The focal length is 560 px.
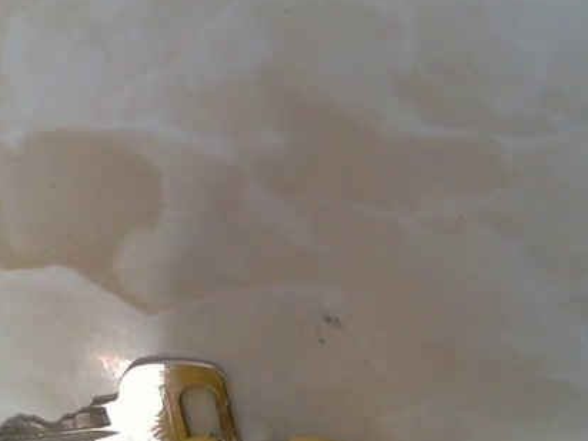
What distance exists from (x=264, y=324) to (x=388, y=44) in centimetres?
4.8

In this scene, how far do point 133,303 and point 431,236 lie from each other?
0.165 ft

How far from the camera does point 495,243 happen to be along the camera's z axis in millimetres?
90

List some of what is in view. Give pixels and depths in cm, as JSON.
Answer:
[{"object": "pale marble table", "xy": [393, 117], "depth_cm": 8.7}, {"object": "small silver metal key", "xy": [86, 430], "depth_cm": 9.9}]

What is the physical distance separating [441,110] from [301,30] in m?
0.02

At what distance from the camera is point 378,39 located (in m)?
0.09

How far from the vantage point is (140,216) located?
9.1cm

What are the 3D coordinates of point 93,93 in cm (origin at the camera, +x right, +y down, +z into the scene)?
(-3.2, -2.0, 8.7)

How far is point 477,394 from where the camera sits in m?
0.09

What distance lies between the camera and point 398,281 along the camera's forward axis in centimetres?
9.1

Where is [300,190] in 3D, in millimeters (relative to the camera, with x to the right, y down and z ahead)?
(1, -5, 89)

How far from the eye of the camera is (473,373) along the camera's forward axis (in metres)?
0.09

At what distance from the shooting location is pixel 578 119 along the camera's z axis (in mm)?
86

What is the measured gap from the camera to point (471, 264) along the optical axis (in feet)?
0.30
